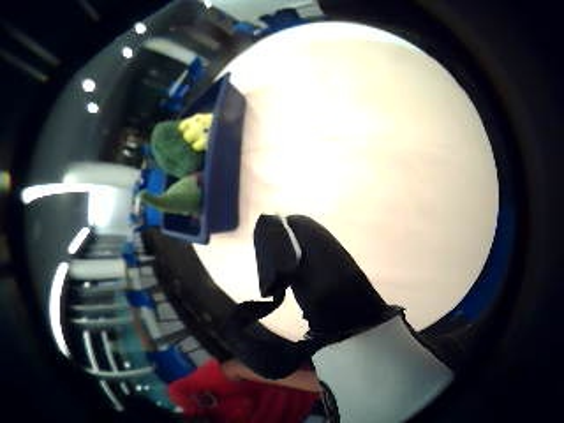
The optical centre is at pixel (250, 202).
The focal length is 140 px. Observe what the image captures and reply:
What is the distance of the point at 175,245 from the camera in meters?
2.262

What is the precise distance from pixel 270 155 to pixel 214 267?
30.5cm

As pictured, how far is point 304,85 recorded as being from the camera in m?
0.216

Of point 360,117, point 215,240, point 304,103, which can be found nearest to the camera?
point 360,117

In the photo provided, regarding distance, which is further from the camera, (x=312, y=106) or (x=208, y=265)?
(x=208, y=265)

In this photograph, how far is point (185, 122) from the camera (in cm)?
24.9

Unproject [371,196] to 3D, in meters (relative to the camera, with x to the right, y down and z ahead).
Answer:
(0.164, -0.008, 0.148)

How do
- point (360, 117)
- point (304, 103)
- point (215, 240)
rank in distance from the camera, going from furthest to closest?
point (215, 240) > point (304, 103) > point (360, 117)

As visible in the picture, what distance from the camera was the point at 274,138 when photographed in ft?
0.830

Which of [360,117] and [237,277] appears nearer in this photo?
[360,117]

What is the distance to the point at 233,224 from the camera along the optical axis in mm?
274

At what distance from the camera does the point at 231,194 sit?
27.3 centimetres

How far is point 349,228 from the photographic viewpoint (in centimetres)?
16.3

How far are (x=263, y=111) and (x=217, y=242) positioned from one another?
330 mm

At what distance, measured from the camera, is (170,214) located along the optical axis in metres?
0.359

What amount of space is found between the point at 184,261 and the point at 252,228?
228.2cm

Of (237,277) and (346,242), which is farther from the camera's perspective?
(237,277)

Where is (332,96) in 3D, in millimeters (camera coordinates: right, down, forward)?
(148, -194, 182)

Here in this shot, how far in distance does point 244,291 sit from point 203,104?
0.559 m

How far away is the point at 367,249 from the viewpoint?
14.4 cm

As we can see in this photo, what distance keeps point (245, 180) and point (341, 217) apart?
192mm

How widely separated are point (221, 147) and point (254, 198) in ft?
0.391

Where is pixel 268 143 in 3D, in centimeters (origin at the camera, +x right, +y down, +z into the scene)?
(3.6, -11.8, 25.9)
